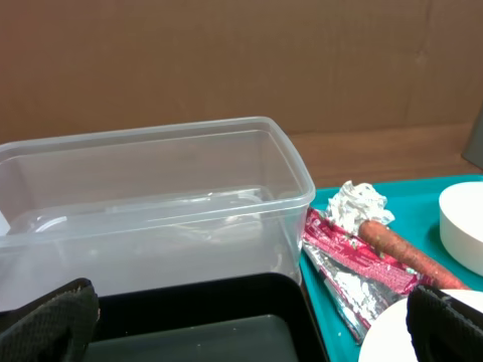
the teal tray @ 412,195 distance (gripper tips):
15.4 inches.
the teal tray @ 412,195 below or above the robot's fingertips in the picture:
Above.
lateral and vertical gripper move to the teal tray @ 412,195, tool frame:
Right by 8.2 inches, down by 5.2 inches.
